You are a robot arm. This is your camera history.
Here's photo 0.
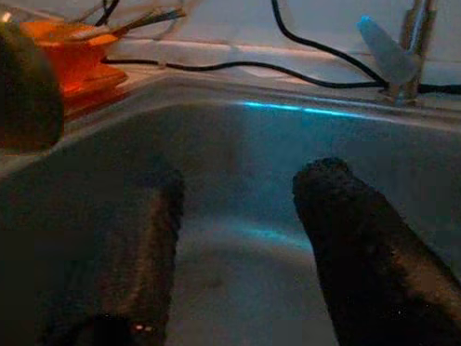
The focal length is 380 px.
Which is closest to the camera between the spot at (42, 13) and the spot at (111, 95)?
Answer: the spot at (111, 95)
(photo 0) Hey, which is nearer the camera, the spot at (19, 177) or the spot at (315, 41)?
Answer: Pretty sure it's the spot at (19, 177).
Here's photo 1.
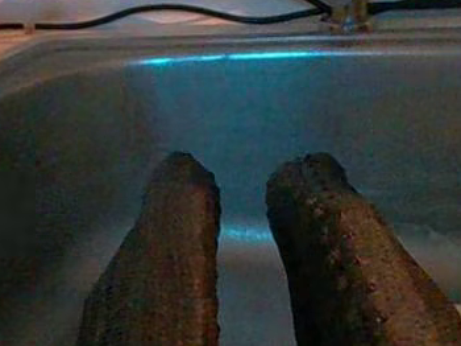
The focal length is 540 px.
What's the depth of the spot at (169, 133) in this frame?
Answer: The depth is 434 millimeters.
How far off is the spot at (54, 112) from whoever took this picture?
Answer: Estimated at 395 millimeters.
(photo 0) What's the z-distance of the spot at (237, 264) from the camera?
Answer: Depth: 419 millimeters.
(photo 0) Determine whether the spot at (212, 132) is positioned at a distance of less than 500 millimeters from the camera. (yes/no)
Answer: Yes.
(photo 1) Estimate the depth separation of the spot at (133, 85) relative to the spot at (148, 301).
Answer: The spot at (133, 85) is 357 millimeters farther back.
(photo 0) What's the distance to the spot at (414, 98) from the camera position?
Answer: That's 378 millimeters.
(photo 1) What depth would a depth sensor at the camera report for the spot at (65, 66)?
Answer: Around 410 millimeters.
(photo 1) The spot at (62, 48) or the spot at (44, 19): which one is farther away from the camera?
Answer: The spot at (44, 19) is further away.
